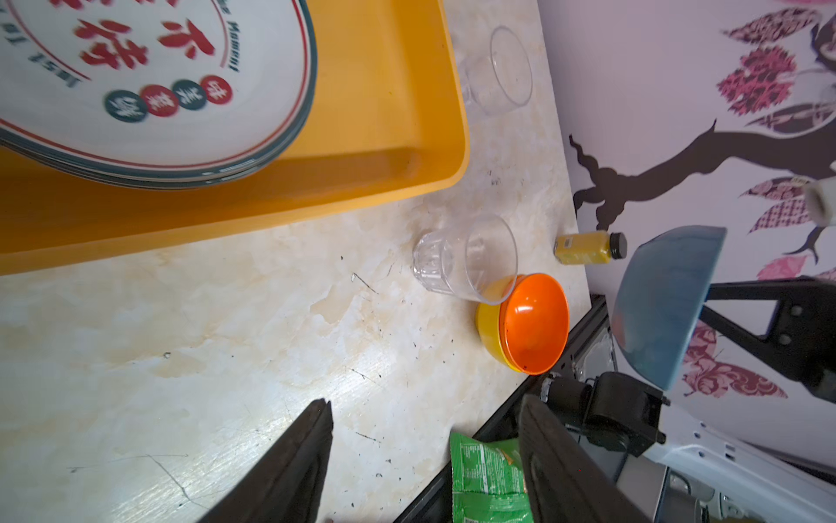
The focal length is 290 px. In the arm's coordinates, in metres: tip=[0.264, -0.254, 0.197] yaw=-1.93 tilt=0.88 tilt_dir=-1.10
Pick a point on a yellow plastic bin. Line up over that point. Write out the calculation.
Yellow plastic bin: at (381, 146)
Going straight down, the gripper lands at: (274, 343)
Offset right in the picture: about 0.093 m
Offset up in the picture: about 0.183 m
Picture right, in the arm's axes = (cos(yaw), sin(yaw)) = (cos(-1.93), sin(-1.93)) = (-0.352, -0.936)
Picture up, in the arm's axes = (-sin(yaw), cos(yaw)) = (0.936, -0.352)
Move = offset right * picture right + offset up * picture up = 0.093 * (-0.352, -0.936) + 0.183 * (0.936, -0.352) = (0.139, -0.151) m
New position = tip + move = (0.264, -0.254) + (0.139, -0.151) = (0.403, -0.405) m
Length of the move = sqrt(0.139^2 + (-0.151)^2) = 0.205 m
Lined up to begin with (within 0.02 m)? 0.205 >= 0.02, so no
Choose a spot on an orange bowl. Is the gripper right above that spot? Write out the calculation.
Orange bowl: at (535, 318)
Going straight down, the gripper lands at: (274, 343)
Offset right in the picture: about 0.308 m
Offset up in the picture: about 0.005 m
Picture right, in the arm's axes = (cos(yaw), sin(yaw)) = (cos(-1.93), sin(-1.93)) = (-0.352, -0.936)
Picture up, in the arm's axes = (-sin(yaw), cos(yaw)) = (0.936, -0.352)
Move = offset right * picture right + offset up * picture up = 0.308 * (-0.352, -0.936) + 0.005 * (0.936, -0.352) = (-0.104, -0.290) m
New position = tip + move = (0.264, -0.254) + (-0.104, -0.290) = (0.160, -0.544) m
Length of the move = sqrt((-0.104)^2 + (-0.290)^2) = 0.308 m
Lined up (within 0.02 m)? 0.308 >= 0.02, so no
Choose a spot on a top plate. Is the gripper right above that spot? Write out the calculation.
Top plate: at (163, 89)
Going straight down, the gripper lands at: (274, 343)
Offset right in the picture: about -0.080 m
Offset up in the picture: about 0.155 m
Picture right, in the arm's axes = (cos(yaw), sin(yaw)) = (cos(-1.93), sin(-1.93)) = (-0.352, -0.936)
Picture up, in the arm's axes = (-sin(yaw), cos(yaw)) = (0.936, -0.352)
Move = offset right * picture right + offset up * picture up = -0.080 * (-0.352, -0.936) + 0.155 * (0.936, -0.352) = (0.173, 0.020) m
New position = tip + move = (0.264, -0.254) + (0.173, 0.020) = (0.437, -0.234) m
Length of the move = sqrt(0.173^2 + 0.020^2) = 0.174 m
Lined up (within 0.02 m)? 0.174 >= 0.02, so no
